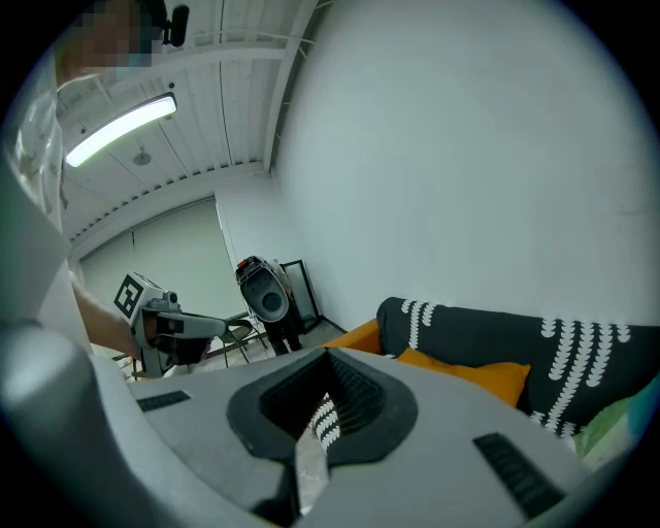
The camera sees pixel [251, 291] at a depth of 118 cm.
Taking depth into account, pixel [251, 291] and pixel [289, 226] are 151 cm apart.
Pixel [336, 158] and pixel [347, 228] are 50 cm apart.
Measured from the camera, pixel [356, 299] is 125 cm away.
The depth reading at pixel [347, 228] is 110 cm.
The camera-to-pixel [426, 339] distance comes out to 59 cm.
